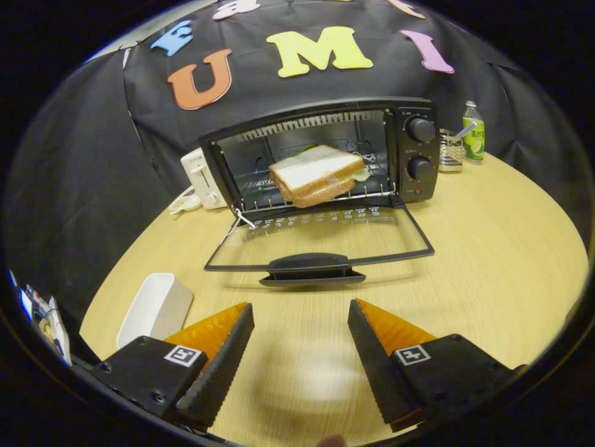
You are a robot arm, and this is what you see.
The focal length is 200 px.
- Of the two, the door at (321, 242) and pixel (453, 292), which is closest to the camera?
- Pixel (453, 292).
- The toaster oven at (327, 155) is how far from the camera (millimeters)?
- Around 262 mm.
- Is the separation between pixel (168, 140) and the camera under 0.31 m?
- No.
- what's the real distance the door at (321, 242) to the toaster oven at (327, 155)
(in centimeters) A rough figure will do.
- Around 14 cm.
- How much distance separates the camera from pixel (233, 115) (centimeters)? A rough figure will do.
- Around 60 cm.
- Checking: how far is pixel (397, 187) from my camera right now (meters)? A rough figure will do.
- Around 0.26 m.
